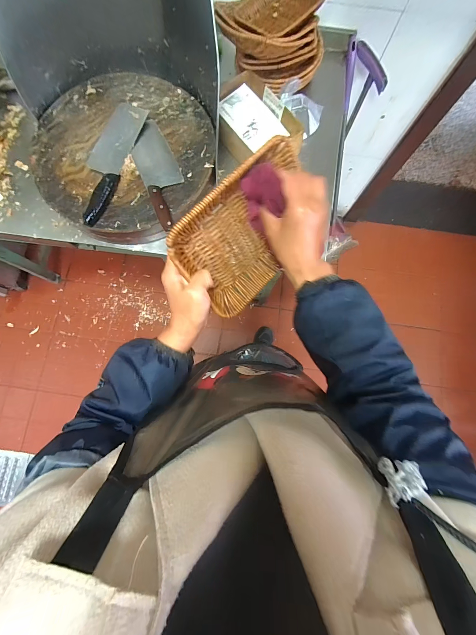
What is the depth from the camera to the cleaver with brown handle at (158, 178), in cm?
60.0
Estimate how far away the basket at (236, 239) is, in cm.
34.1
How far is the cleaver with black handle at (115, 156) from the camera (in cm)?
59.9
